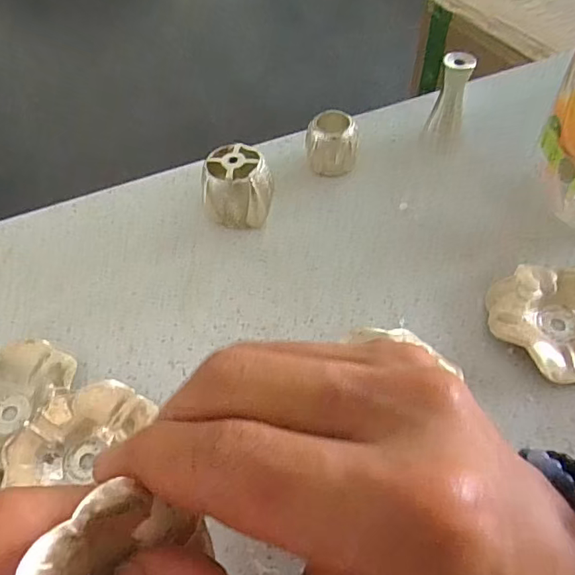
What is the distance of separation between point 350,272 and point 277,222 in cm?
5.6

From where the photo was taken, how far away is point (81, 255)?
29.3 centimetres

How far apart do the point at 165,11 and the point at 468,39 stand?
5.967 feet

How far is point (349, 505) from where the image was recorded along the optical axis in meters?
0.09

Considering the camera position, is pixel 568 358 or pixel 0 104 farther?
pixel 0 104

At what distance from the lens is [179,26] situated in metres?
2.25

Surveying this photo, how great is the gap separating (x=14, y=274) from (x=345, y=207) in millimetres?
194

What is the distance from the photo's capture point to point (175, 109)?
76.96 inches

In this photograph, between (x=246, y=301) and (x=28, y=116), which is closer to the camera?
(x=246, y=301)

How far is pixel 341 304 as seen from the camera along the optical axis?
262 mm

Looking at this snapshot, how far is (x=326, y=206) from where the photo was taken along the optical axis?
30.6 centimetres

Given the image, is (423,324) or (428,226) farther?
(428,226)

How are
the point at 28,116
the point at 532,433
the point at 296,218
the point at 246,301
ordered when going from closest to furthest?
1. the point at 532,433
2. the point at 246,301
3. the point at 296,218
4. the point at 28,116

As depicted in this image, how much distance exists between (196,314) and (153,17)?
241.1 cm

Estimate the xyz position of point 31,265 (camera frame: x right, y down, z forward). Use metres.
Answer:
(-0.147, -0.013, 0.290)

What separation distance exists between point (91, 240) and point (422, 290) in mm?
192

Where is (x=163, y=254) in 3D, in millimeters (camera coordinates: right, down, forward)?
(-71, -19, 290)

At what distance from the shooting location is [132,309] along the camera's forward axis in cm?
26.9

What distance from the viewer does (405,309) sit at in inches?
10.26

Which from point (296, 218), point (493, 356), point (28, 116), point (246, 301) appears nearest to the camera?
point (493, 356)

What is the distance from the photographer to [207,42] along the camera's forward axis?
2.20 m

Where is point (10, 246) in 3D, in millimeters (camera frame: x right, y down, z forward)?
(-164, -25, 300)

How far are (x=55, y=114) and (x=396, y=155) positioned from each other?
188.3 centimetres
